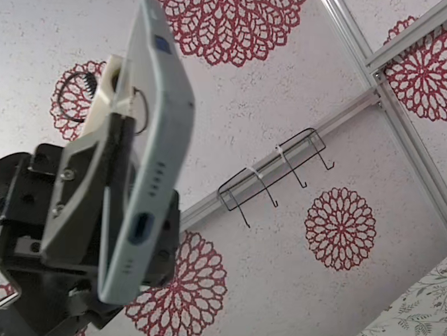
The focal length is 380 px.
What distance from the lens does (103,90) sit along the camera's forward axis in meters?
0.269

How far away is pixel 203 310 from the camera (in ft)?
2.474

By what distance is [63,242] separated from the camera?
0.200 meters

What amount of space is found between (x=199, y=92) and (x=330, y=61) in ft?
1.016

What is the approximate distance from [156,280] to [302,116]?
0.659 metres

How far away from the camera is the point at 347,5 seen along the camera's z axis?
0.858 m

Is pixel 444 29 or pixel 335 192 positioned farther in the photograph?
pixel 335 192

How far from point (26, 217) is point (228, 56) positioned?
67.0 cm

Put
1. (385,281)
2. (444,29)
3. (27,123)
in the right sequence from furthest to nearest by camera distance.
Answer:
(385,281)
(27,123)
(444,29)

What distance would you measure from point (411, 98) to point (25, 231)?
80.4 centimetres

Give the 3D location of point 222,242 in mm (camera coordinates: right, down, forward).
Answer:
(1, 144, 777)

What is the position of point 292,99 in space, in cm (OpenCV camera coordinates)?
(15.5, -14.0, 84.1)

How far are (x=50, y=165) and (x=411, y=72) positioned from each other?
0.761 meters

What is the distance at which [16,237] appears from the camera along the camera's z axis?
0.223 metres

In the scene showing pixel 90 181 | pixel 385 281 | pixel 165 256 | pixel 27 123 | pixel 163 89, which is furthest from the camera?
pixel 385 281

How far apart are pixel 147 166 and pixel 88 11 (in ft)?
2.586

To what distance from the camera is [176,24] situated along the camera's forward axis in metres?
0.821

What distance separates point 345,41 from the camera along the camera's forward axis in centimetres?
87.4

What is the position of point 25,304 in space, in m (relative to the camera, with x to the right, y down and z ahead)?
(-0.153, 0.100, 0.302)

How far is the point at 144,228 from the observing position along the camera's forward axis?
0.114m

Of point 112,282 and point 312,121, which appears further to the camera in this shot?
point 312,121

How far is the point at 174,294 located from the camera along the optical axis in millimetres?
750
